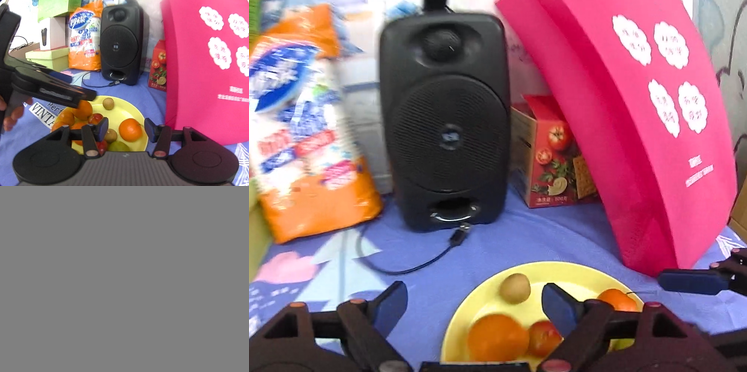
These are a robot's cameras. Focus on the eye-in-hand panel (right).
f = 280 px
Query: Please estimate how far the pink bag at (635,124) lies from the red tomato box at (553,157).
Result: 0.113 m.
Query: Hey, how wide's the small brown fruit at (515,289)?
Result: 0.028 m.
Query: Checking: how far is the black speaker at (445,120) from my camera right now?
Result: 0.242 m.
